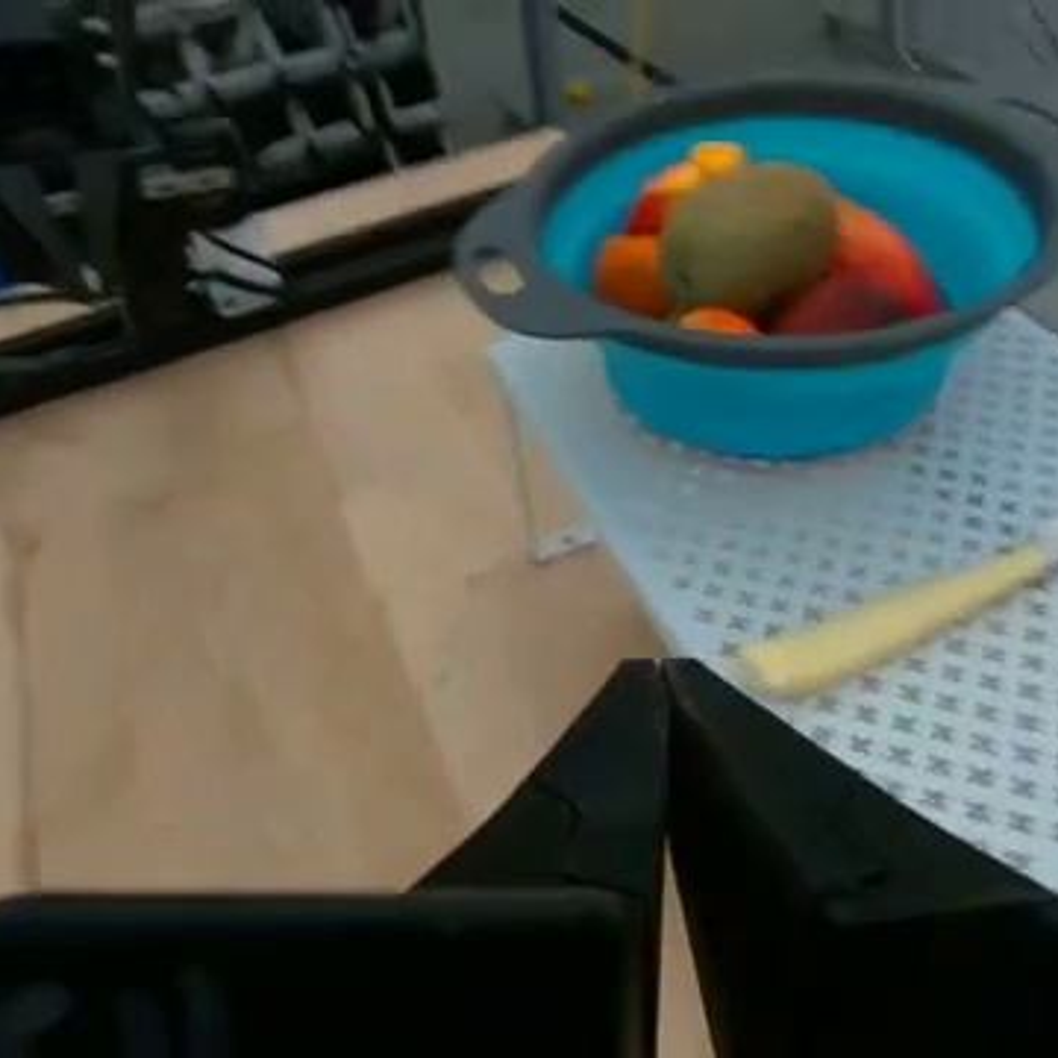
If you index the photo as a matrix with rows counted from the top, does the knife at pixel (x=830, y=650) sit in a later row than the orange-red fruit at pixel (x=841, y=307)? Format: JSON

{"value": "yes"}

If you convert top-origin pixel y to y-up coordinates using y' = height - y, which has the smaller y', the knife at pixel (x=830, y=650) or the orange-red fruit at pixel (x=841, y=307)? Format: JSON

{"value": "the knife"}

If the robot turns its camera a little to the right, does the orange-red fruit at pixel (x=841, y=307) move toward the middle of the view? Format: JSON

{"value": "yes"}

